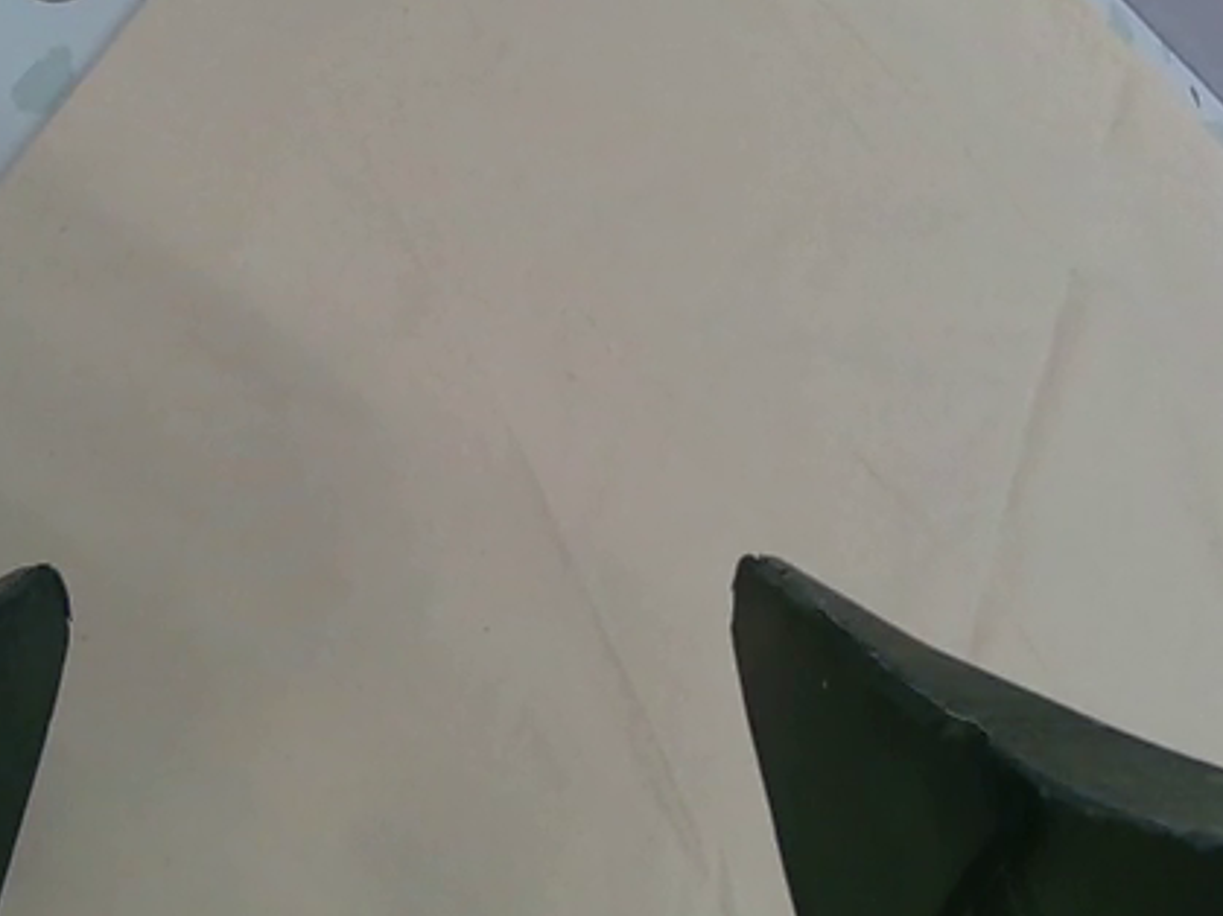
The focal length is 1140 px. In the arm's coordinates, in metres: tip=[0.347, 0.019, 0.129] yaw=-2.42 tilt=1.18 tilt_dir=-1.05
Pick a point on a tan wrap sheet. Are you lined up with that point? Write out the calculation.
Tan wrap sheet: at (602, 191)
Where the gripper would land if lowered straight down: (192, 645)
Offset right in the picture: about 0.111 m
Offset up in the picture: about 0.133 m
Picture right, in the arm's axes = (cos(yaw), sin(yaw)) = (cos(-2.42), sin(-2.42)) = (-0.751, -0.661)
Picture up, in the arm's axes = (-sin(yaw), cos(yaw)) = (0.661, -0.751)
Move = offset right * picture right + offset up * picture up = 0.111 * (-0.751, -0.661) + 0.133 * (0.661, -0.751) = (0.005, -0.173) m
Target = tip + move = (0.347, 0.019) + (0.005, -0.173) = (0.352, -0.154) m
Length of the move = sqrt(0.005^2 + (-0.173)^2) = 0.173 m
Lined up (within 0.02 m)? 0.173 >= 0.02, so no
